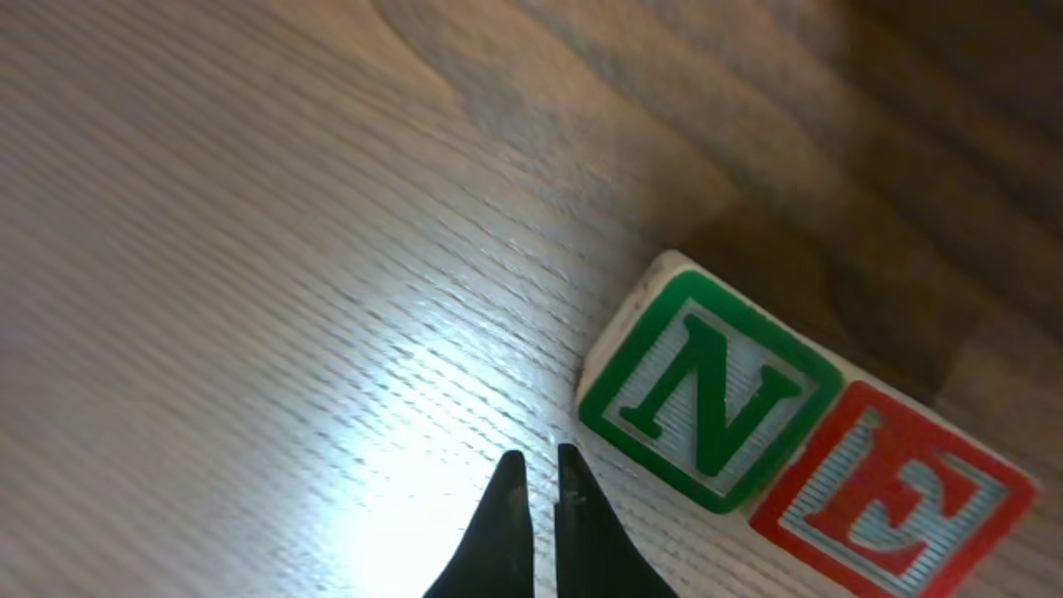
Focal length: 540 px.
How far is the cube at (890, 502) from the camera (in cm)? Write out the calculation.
Real size: about 2.9 cm
Endpoints: (807, 447), (977, 560)
Size in the image = sqrt((977 - 807)^2 + (560 - 447)^2) = 204 px
Distance from the camera = focal length * real size / size in the image = 540 * 2.9 / 204 = 7.7 cm
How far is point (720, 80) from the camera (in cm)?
10.1
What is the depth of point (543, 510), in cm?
12.1
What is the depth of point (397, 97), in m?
0.112
